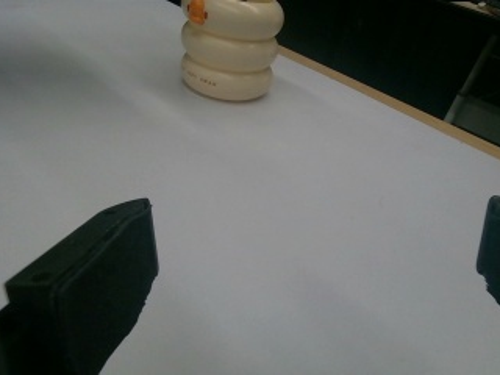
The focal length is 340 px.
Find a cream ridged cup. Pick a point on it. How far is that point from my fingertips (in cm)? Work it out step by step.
Where the fingertips would meet: pixel (313, 207), depth ≈ 11.2 cm
Cream ridged cup: pixel (230, 28), depth ≈ 31.7 cm
Ahead = object depth - fingertip depth = 31.7 - 11.2 = 20.5 cm
Right of the fingertips ≈ -6.2 cm
Down from the fingertips ≈ -15.5 cm
Total distance = √(ahead² + right² + down²) = √(20.5² + (-6.2)² + (-15.5)²) = 26.4 cm
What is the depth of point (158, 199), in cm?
23.0
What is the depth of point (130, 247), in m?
0.077
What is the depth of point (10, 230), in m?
0.188
